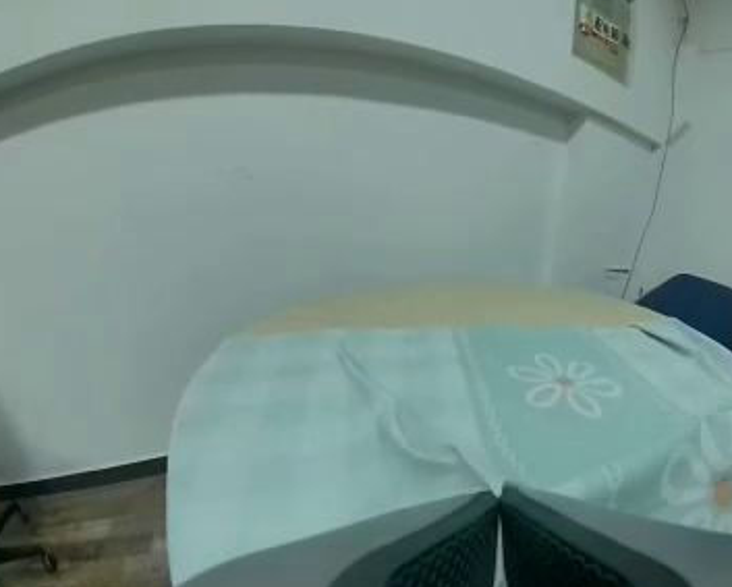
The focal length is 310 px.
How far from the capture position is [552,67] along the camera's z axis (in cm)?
96.5

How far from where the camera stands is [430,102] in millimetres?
1080

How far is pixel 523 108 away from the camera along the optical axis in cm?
115.4

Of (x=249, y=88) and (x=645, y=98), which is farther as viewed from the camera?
(x=645, y=98)

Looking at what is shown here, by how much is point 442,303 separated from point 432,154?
0.717 metres

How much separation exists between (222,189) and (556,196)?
137.7 cm

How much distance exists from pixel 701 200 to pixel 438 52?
1.514 metres

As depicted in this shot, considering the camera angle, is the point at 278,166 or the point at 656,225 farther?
the point at 656,225

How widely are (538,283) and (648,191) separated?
90.6 centimetres

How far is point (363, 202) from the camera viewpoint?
3.724 feet

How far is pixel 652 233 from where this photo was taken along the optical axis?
4.262ft

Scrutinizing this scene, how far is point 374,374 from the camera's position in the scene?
41.9 cm

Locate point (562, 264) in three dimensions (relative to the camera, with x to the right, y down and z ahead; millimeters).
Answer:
(955, -176, 1350)

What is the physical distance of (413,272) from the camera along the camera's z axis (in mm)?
1247

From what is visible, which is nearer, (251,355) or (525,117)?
(251,355)

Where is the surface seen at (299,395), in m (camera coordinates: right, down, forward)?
(-0.086, 0.123, 0.394)

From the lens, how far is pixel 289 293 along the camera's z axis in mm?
1154

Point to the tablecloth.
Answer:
(507,409)
